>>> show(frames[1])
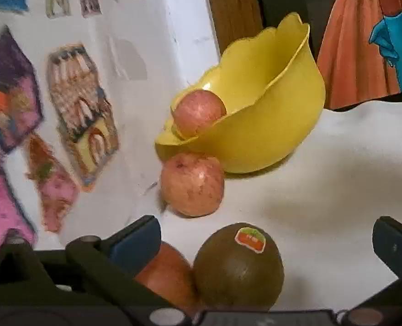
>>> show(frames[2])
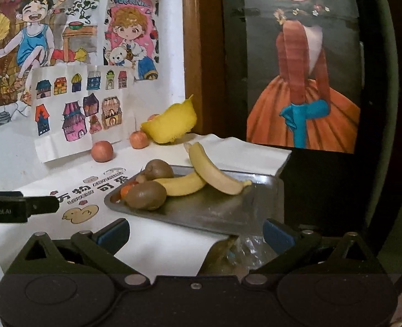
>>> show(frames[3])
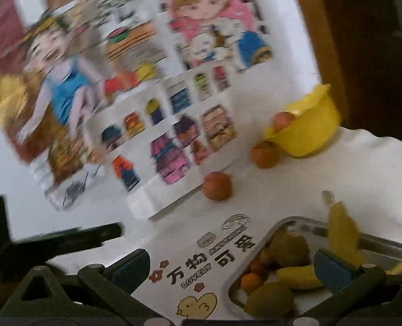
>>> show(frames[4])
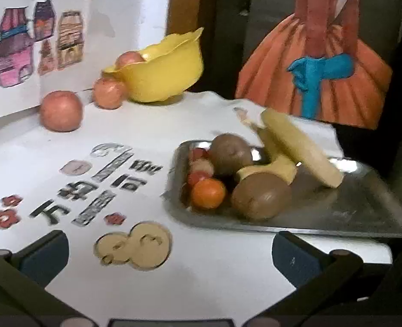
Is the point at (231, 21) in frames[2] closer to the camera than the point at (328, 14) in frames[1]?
No.

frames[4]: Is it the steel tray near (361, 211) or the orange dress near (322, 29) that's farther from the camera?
The orange dress.

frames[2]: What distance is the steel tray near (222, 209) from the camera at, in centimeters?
About 33.0 cm.

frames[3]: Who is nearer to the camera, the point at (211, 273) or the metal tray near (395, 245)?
The metal tray near (395, 245).

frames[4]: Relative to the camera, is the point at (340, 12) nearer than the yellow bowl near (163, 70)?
No.

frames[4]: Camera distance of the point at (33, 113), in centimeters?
About 43.7 cm.

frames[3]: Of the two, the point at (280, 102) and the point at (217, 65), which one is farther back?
The point at (280, 102).

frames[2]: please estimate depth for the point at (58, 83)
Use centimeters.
About 43.5 cm.

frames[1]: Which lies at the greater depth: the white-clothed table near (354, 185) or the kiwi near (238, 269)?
The white-clothed table.

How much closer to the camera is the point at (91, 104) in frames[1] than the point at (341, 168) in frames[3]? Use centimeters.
23.3 cm.

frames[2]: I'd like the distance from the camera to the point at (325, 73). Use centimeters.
About 78.3 cm.

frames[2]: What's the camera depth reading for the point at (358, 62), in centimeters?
About 70.1 cm.

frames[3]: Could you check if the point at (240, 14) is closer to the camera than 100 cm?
Yes.

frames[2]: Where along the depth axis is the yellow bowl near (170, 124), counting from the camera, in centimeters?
About 63.4 cm.

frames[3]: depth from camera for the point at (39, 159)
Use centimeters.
About 43.5 cm.

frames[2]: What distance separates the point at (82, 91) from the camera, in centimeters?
About 50.6 cm.

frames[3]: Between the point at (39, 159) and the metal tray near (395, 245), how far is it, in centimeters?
About 63.9 cm.

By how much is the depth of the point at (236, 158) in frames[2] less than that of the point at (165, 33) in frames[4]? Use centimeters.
19.6 cm.

